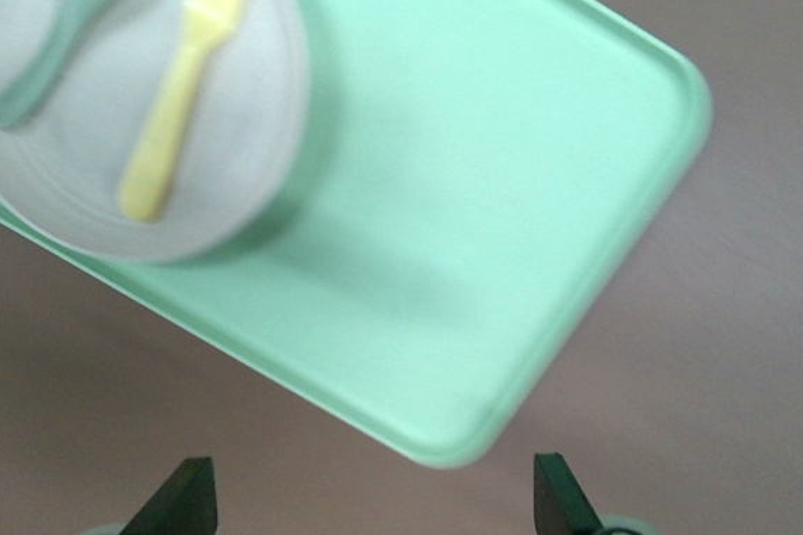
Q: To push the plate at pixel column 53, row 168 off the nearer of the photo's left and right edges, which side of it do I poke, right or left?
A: Right.
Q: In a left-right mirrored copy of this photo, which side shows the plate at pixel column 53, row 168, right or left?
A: Right.
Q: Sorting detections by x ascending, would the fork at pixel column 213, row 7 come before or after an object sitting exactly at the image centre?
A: Before.
